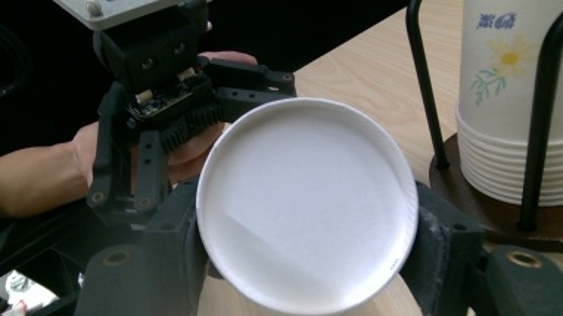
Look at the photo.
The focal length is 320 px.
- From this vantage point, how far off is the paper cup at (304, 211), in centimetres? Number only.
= 7.9
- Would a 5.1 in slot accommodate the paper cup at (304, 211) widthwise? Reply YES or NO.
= YES
